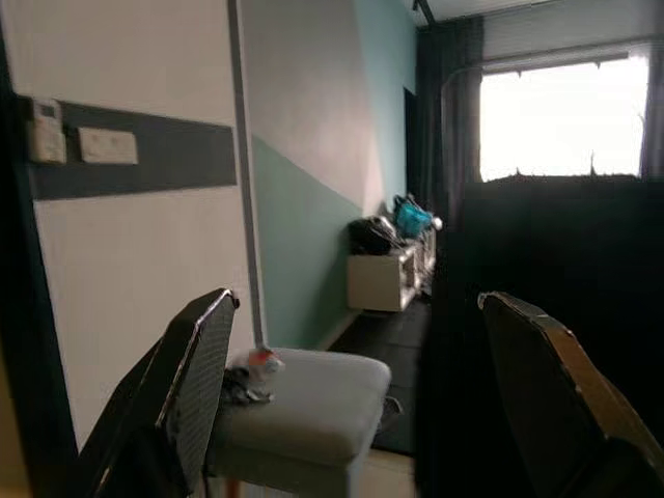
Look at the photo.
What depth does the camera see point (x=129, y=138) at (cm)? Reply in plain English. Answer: Looking through the camera, point (x=129, y=138) is about 98.8 cm away.
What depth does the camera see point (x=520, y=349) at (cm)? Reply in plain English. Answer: Looking through the camera, point (x=520, y=349) is about 8.8 cm away.
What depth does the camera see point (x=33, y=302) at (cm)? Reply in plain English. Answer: Looking through the camera, point (x=33, y=302) is about 85.1 cm away.
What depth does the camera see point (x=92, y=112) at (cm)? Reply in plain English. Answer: Looking through the camera, point (x=92, y=112) is about 91.5 cm away.
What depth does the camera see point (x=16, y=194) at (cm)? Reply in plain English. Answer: Looking through the camera, point (x=16, y=194) is about 81.6 cm away.
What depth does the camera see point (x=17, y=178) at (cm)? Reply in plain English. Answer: Looking through the camera, point (x=17, y=178) is about 80.8 cm away.
